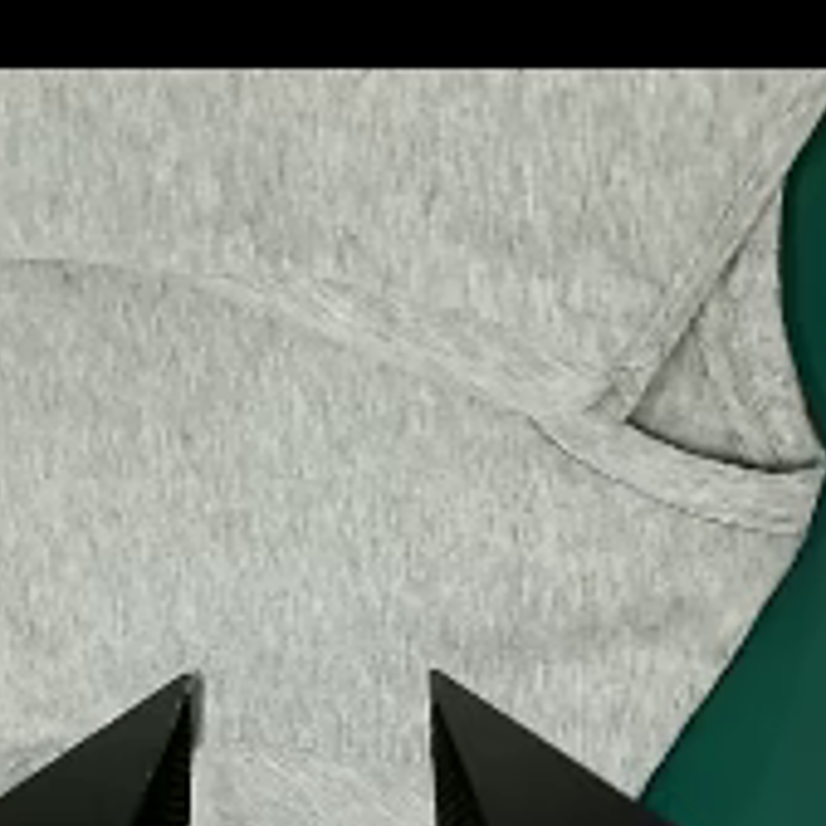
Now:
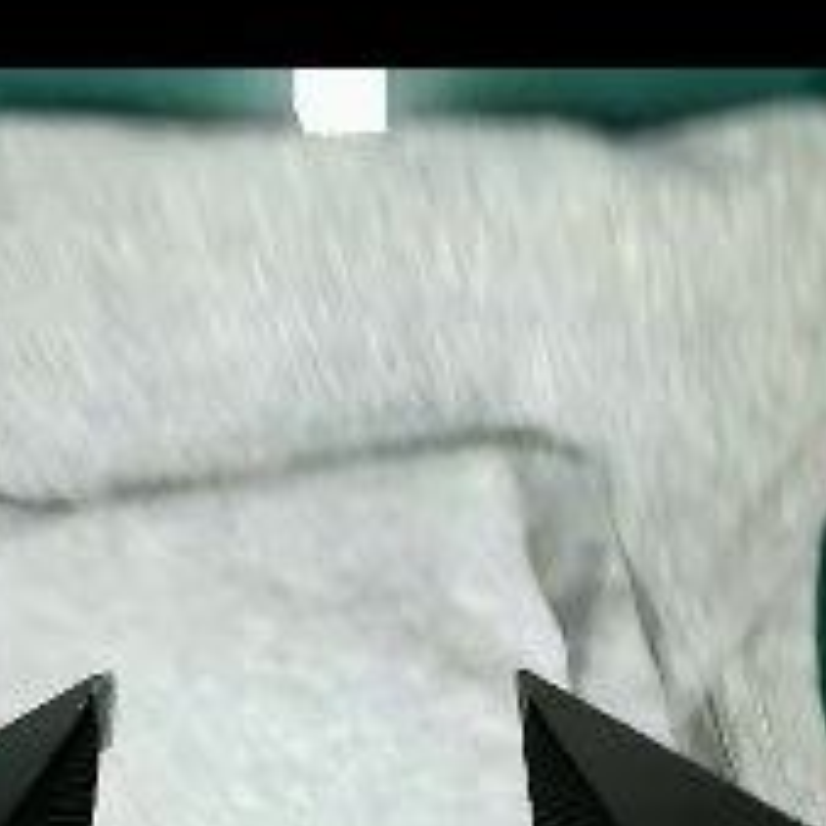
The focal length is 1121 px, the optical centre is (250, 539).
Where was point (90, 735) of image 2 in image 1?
on the gripper
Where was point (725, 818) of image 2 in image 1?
on the gripper
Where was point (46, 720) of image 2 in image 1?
on the gripper
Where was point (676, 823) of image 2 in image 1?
on the gripper
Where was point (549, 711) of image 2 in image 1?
on the gripper
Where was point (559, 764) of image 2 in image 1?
on the gripper
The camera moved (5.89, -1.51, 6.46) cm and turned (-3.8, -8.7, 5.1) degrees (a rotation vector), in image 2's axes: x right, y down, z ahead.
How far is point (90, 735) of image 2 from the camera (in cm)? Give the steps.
Same point in image 1: it moves with the camera, so can't triangulate
Estimated depth ~ 15.4 cm
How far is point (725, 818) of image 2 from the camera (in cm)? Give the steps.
Same point in image 1: it moves with the camera, so can't triangulate
Estimated depth ~ 11.8 cm
